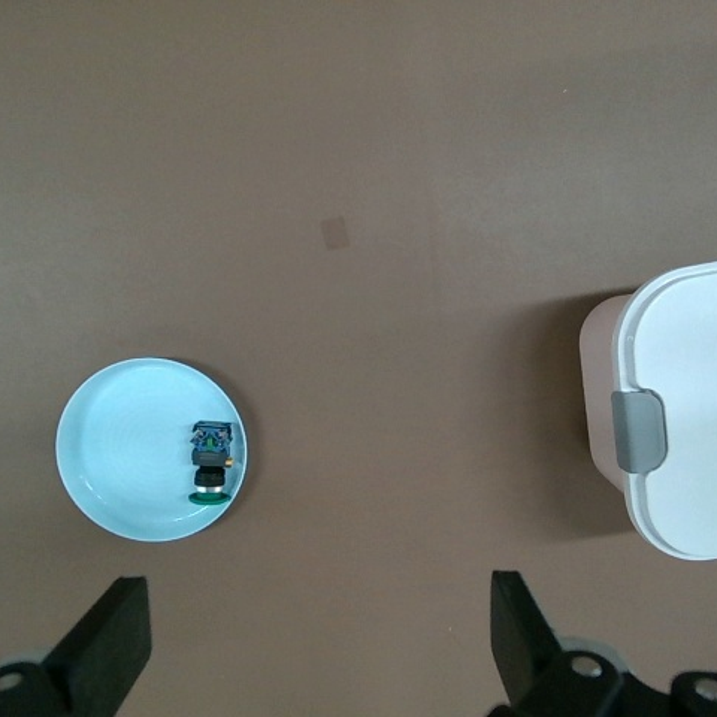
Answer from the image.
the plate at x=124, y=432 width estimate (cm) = 18.5
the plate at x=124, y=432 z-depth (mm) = 581
